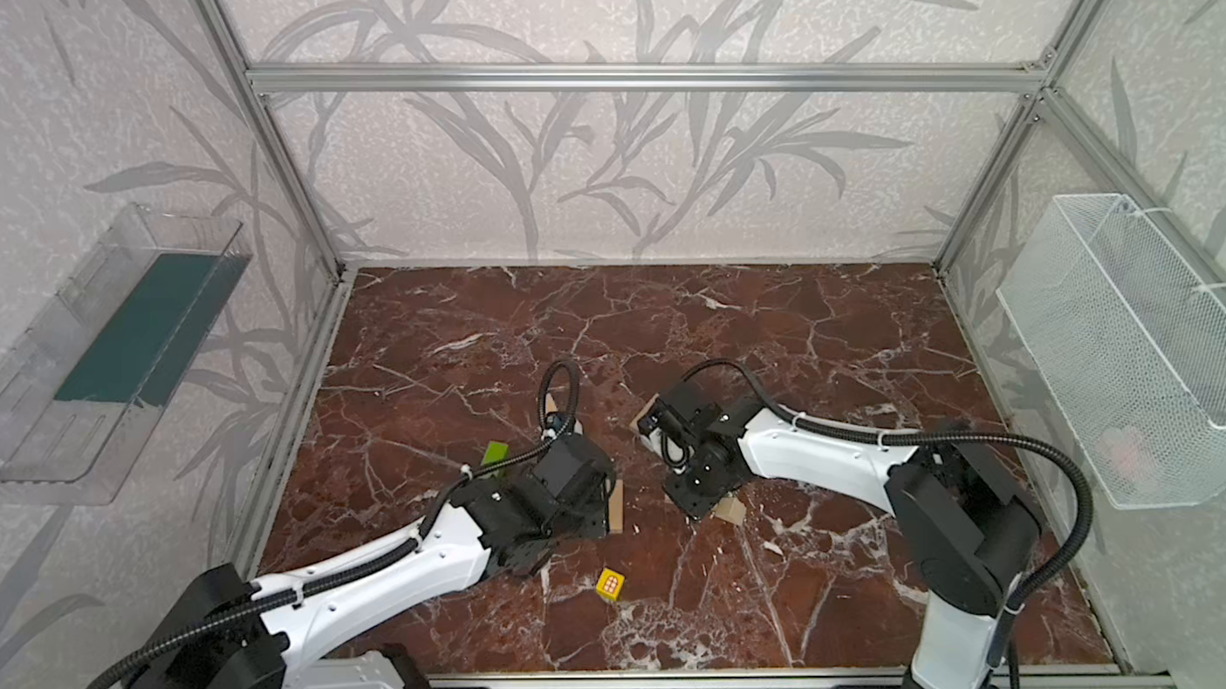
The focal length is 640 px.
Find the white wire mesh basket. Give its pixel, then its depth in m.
(1162, 390), 0.646 m
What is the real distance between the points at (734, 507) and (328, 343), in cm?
75.3
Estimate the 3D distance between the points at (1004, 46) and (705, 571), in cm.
88.0
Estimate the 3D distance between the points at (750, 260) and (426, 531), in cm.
89.6
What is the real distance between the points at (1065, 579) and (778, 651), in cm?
41.4
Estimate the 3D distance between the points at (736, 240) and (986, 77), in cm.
47.6
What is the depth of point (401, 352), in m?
1.118
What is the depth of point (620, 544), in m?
0.897
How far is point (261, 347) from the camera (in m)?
1.050
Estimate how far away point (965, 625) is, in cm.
55.2
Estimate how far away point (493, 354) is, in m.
1.113
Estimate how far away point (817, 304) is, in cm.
118.2
